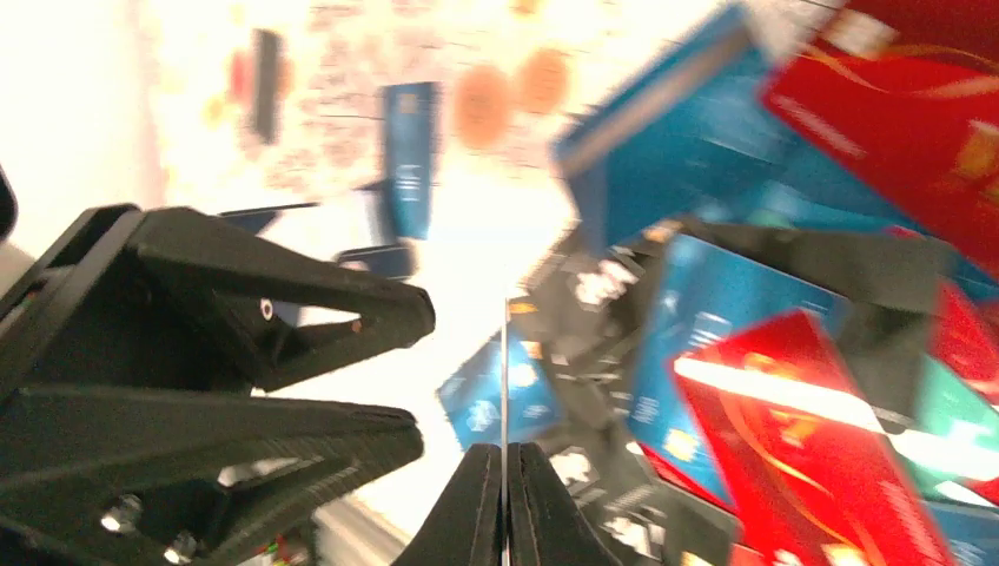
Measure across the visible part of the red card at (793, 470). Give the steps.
Real span ~ 5.3 cm
Endpoints: (733, 496), (882, 433)
Span in pixels = sqrt((882 - 733)**2 + (496 - 433)**2) = 162 px
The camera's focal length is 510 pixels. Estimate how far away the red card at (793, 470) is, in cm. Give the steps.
Distance from the camera = focal length * real span / span in pixels = 510 * 5.3 / 162 = 16.7 cm
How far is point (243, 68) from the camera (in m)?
0.438
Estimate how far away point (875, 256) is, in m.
0.136
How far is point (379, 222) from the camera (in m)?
0.313
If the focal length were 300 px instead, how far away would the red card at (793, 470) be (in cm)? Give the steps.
Distance from the camera = focal length * real span / span in pixels = 300 * 5.3 / 162 = 9.8 cm
